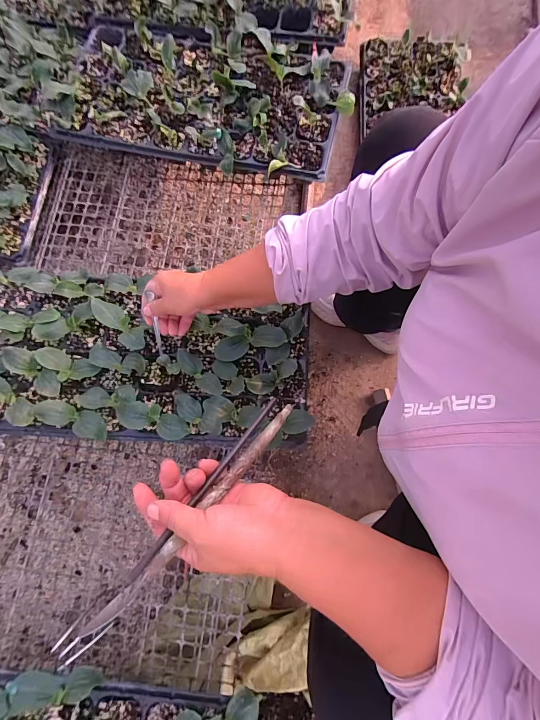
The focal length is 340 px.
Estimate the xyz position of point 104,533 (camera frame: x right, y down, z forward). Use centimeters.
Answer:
(-33.8, 36.3, 69.4)

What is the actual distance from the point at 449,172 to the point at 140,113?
0.626 meters

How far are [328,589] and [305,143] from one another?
0.653 metres

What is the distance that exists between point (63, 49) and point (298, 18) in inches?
18.15

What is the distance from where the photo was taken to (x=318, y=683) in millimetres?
265

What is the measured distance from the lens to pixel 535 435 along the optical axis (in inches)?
6.60

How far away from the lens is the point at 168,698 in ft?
1.279

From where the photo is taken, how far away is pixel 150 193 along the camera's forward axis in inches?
36.35

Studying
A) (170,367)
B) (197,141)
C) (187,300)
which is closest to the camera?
(187,300)

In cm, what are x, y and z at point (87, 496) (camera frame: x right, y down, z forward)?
(-38.6, 29.5, 72.4)

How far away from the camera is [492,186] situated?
177mm

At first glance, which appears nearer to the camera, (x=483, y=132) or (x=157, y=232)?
(x=483, y=132)

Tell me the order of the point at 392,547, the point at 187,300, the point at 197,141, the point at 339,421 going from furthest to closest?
the point at 339,421, the point at 197,141, the point at 187,300, the point at 392,547

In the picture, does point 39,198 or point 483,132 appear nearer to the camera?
point 483,132

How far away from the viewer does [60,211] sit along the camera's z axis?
100.1 cm

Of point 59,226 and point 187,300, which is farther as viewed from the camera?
point 59,226

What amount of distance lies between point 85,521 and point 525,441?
0.801m

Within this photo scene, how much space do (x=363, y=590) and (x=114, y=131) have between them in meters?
0.772

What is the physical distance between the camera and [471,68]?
0.930 m

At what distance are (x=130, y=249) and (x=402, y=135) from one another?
0.706 meters

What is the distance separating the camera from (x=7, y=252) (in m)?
0.628

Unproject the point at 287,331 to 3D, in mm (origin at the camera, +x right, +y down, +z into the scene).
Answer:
(26, -35, 483)

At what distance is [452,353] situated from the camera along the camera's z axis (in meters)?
0.219
